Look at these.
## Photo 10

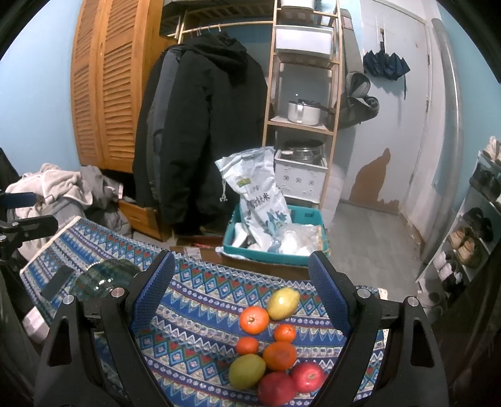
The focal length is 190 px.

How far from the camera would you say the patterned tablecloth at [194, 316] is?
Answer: 14.7 inches.
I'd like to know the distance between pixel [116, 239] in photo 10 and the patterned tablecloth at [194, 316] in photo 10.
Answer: 14.9 inches.
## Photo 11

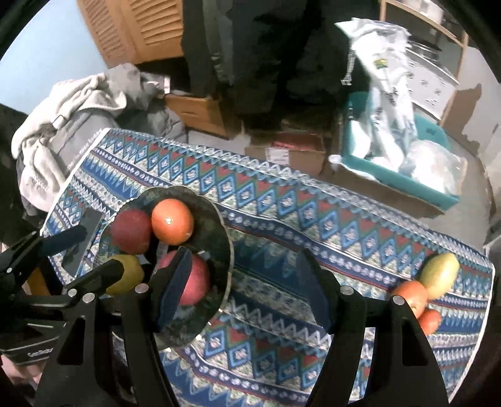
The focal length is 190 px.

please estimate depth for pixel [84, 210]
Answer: 13.5 inches.
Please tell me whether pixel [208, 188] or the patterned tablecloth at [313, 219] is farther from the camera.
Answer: Pixel [208, 188].
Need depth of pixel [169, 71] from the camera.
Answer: 29.3 inches.
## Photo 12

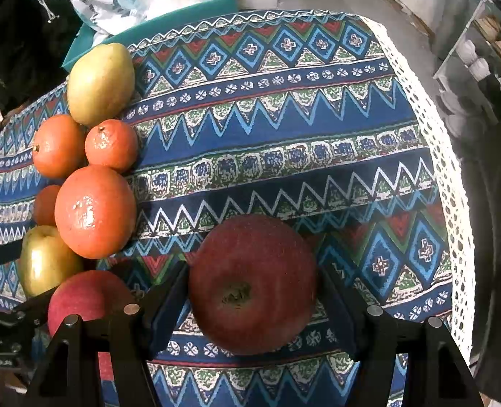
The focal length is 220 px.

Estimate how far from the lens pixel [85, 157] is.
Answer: 6.9 inches.
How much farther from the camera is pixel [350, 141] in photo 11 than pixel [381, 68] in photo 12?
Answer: 7.4 inches.
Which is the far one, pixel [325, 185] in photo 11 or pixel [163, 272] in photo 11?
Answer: Pixel [325, 185] in photo 11.
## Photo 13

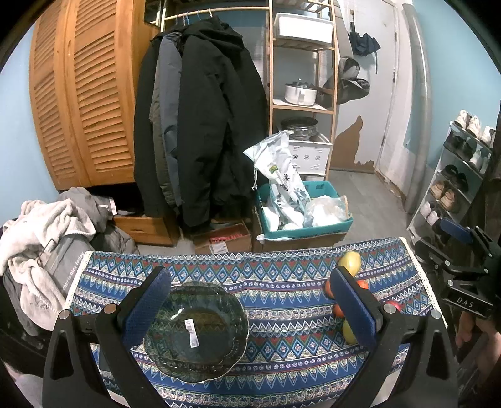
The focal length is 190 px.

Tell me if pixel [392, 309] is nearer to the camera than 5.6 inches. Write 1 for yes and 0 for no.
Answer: 1
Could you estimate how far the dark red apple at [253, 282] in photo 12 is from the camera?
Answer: 3.4 inches.
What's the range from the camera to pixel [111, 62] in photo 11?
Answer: 25.9 inches.
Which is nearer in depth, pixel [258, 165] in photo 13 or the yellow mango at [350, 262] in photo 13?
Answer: The yellow mango at [350, 262] in photo 13.
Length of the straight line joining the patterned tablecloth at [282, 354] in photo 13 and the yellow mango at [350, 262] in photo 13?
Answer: 11.2 inches.
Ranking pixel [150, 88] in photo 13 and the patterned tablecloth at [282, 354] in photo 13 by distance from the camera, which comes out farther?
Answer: Pixel [150, 88] in photo 13.
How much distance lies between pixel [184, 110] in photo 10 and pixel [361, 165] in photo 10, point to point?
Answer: 56.2 inches.
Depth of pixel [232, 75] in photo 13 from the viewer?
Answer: 20.5 inches.
